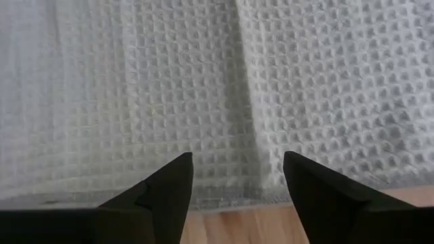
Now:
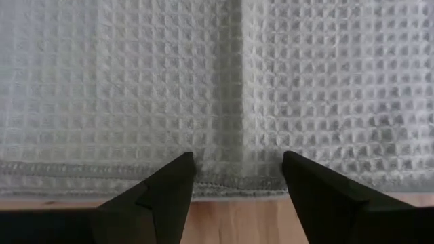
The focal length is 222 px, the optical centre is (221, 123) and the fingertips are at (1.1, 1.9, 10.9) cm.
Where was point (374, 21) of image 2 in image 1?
[365, 29]
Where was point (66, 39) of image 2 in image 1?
[102, 76]
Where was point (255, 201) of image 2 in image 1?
[278, 207]
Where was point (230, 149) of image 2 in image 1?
[249, 165]
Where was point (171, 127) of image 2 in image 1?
[194, 150]
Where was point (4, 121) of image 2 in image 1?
[65, 160]
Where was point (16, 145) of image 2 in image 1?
[74, 178]
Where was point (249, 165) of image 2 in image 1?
[268, 177]
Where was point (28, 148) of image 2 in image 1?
[83, 180]
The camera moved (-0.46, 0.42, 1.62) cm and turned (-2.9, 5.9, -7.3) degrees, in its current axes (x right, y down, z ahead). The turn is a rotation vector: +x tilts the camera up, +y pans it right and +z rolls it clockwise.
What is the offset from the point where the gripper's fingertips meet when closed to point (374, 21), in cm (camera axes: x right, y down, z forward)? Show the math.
Match in image 1: (365, 29)
Lens distortion: small
Without the rotation = (365, 29) rotated by (2.9, -5.9, 7.3) degrees = (348, 39)
Parallax in x = 348 − 374 = -26 px
Pixels from centre = 348 − 221 = 127 px
Depth = (focal length × move right − pixels from centre × move ahead) / parallax = (222 × (-0.46) − 127 × 1.62) / (-26) = (-102.12 − 205.74) / (-26) = -307.86 / (-26) = 11.8 cm
Right of the camera ≈ 8.3 cm
Down from the camera ≈ -5.5 cm
Offset = (right, down, depth) − fingertips = (8.3, -5.5, 11.8) − (1.1, 1.9, 10.9) = (7.2, -7.4, 0.9) cm
Would the fingertips close on that exact spot? no
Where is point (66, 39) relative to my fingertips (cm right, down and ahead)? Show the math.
Match in image 1: (102, 76)
Lens distortion: too large to triangulate
Depth ≈ 10.9 cm
Right of the camera = (x − centre x) × depth / focal length = (66 − 221) × 10.9 / 222 = -7.6 cm
Down from the camera = (y − centre y) × depth / focal length = (39 − 123) × 10.9 / 222 = -4.1 cm
Offset = (right, down, depth) − fingertips = (-7.6, -4.1, 10.9) − (1.1, 1.9, 10.9) = (-8.7, -6.0, 0.0) cm
Would the fingertips close on that exact spot? no
